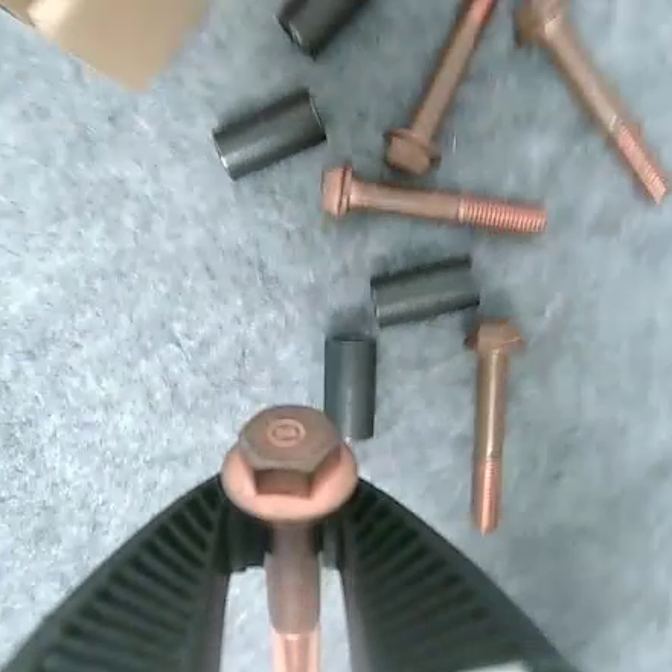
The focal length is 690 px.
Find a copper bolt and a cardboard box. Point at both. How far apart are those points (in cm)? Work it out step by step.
Copper bolt: pixel (343, 191), depth: about 22.1 cm
Cardboard box: pixel (125, 38), depth: about 20.1 cm
Difference in the image plane: about 7.5 cm
Depth difference = 22.1 - 20.1 = 2.0 cm
Distance = sqrt(difference in the image plane^2 + depth difference^2) = sqrt(7.5^2 + 2.0^2) = 7.8 cm
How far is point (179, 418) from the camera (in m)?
0.254
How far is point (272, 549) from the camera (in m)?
0.122
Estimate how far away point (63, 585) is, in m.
0.270
